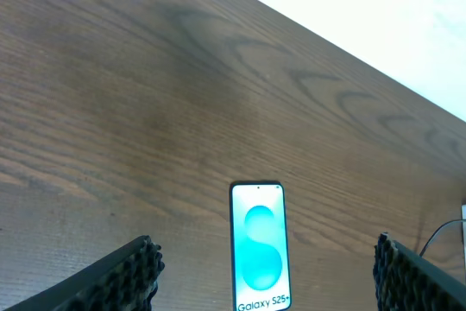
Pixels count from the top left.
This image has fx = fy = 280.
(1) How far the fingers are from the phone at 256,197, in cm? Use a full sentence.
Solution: Measured from the fingertips, the phone at 256,197 is 26.4 centimetres away.
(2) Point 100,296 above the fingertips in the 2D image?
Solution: No.
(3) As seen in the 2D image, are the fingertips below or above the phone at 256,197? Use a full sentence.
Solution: The fingertips appear below the phone at 256,197 in the 2D image.
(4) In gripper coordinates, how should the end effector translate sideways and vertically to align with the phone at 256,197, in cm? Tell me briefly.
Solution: Go 1.7 centimetres left and 13.3 centimetres down.
